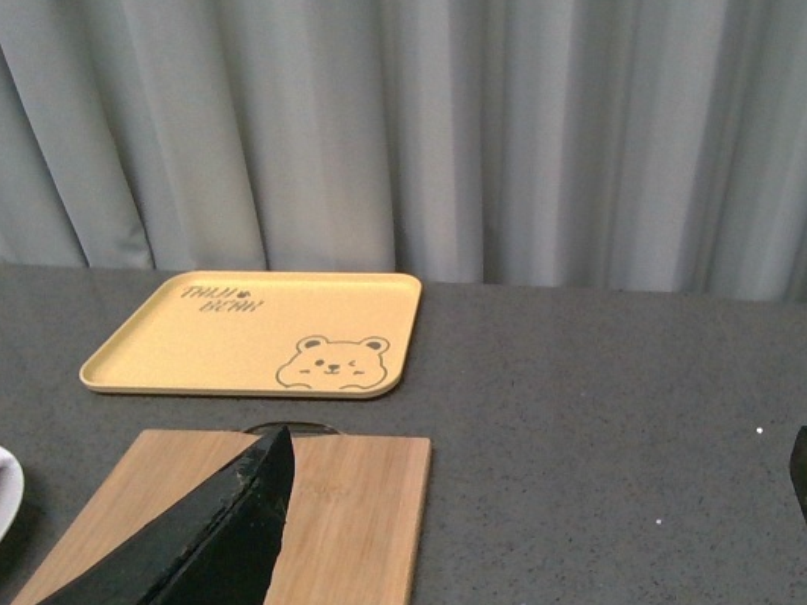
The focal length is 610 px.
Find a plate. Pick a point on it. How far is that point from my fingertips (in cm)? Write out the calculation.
Where the fingertips would meet: at (527, 441), depth ≈ 10.0 cm
Plate: at (263, 335), depth ≈ 64.9 cm
Forward = object depth - fingertip depth = 64.9 - 10.0 = 54.9 cm
Right of the fingertips ≈ -24.0 cm
Down from the fingertips ≈ 1.0 cm
Distance = sqrt(forward^2 + right^2 + down^2) = sqrt(54.9^2 + (-24.0)^2 + 1.0^2) = 59.9 cm
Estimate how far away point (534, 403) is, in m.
0.55
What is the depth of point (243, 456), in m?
0.09
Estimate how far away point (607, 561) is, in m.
0.41
